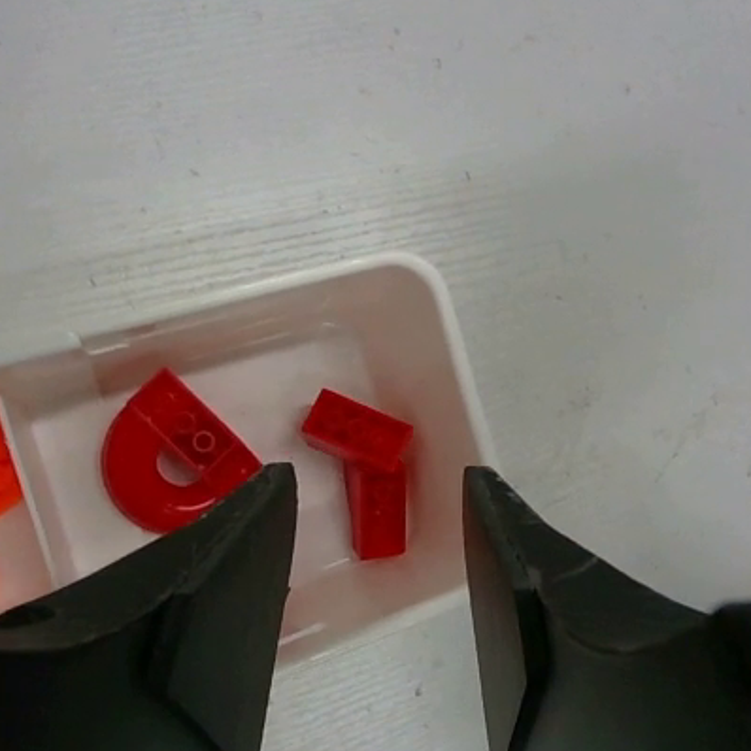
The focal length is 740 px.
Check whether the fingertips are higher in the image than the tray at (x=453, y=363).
no
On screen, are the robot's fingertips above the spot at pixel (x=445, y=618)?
yes
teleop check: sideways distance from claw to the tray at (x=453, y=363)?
16 millimeters to the right
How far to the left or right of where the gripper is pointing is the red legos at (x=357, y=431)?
13 millimeters to the left
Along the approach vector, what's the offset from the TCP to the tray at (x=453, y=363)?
57 millimeters
